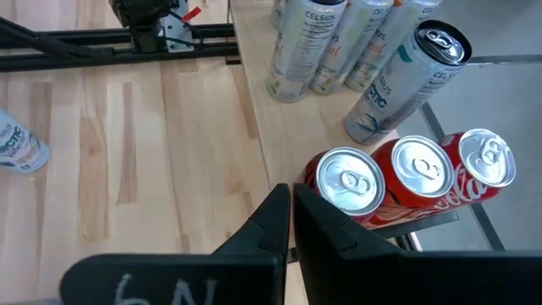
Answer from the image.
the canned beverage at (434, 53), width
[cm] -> It's about 5.0 cm across.
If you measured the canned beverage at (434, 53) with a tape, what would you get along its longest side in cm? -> Roughly 15.6 cm.
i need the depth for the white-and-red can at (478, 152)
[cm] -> About 23.2 cm from the camera.
